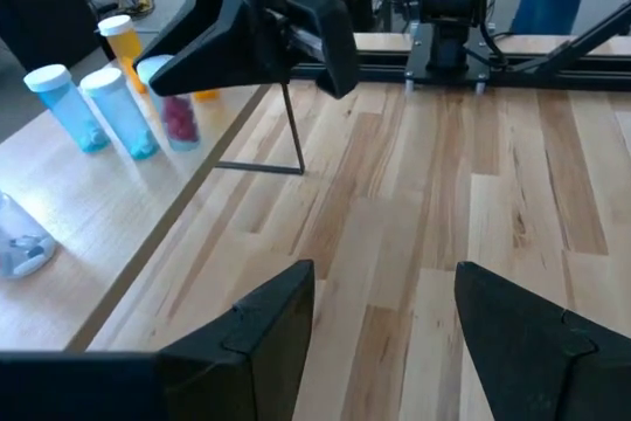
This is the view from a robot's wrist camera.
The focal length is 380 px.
Operator: The yellowish bottle @ (115, 27), left or right of the fingertips, and how much?
1: 218mm to the right
2: 218mm to the left
Robot: 2
Operator: How far does the hand need to go straight ahead to be even with the yellowish bottle @ (115, 27)?
1: 513mm
2: 257mm
Robot: 2
Operator: hmm, the white cap @ (49, 76)... left of my hand or right?
1: right
2: left
Robot: 2
